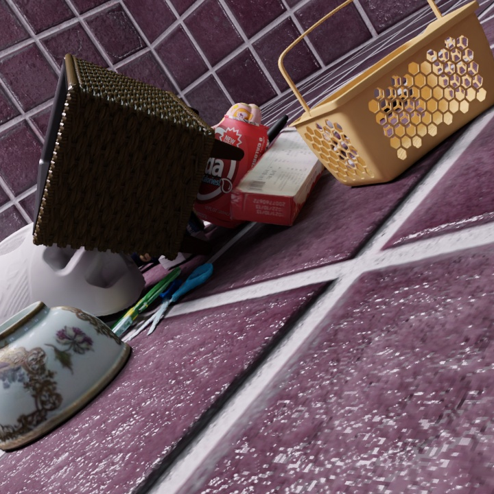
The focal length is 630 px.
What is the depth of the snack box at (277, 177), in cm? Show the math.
Opposite edges: (301, 136), (233, 219)
Physical size parallel to the image plane ≈ 13.7 cm
Size in the image = √((301 - 233)² + (219 - 136)²) = 107 px
Distance = focal length · physical size / size in the image = 630 · 13.7 / 107 = 80.7 cm
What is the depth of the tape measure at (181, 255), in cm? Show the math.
Opposite edges: (162, 267), (206, 233)
Physical size parallel to the image plane ≈ 7.9 cm
Size in the image = √((206 - 162)² + (267 - 233)²) = 56 px
Distance = focal length · physical size / size in the image = 630 · 7.9 / 56 = 88.9 cm
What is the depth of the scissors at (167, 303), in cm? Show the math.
Opposite edges: (131, 339), (211, 263)
Physical size parallel to the image plane ≈ 12.5 cm
Size in the image = √((211 - 131)² + (339 - 263)²) = 110 px
Distance = focal length · physical size / size in the image = 630 · 12.5 / 110 = 71.6 cm
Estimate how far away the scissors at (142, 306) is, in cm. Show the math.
Opposite edges: (177, 267), (114, 333)
Physical size parallel to the image plane ≈ 10.2 cm
Size in the image = √((177 - 114)² + (333 - 267)²) = 91 px
Distance = focal length · physical size / size in the image = 630 · 10.2 / 91 = 70.6 cm
